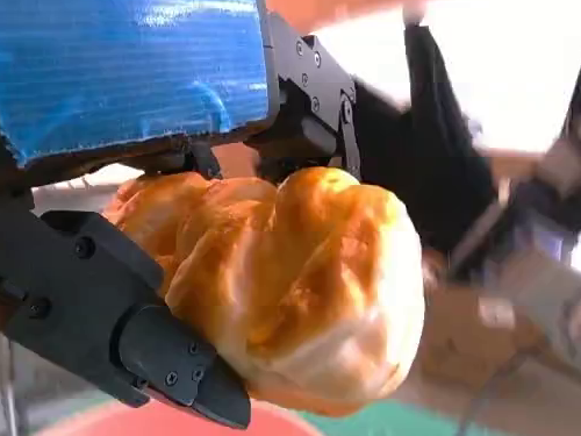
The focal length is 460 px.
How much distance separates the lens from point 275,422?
272mm

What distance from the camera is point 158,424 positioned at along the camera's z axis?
0.925 feet

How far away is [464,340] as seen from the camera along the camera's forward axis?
5.353ft

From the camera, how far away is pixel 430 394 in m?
1.596

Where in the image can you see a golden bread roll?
(295, 287)

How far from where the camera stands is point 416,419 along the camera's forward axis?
413mm

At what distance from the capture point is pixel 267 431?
0.274 m

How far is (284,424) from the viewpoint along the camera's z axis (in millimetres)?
269

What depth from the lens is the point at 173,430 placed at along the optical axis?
0.933ft
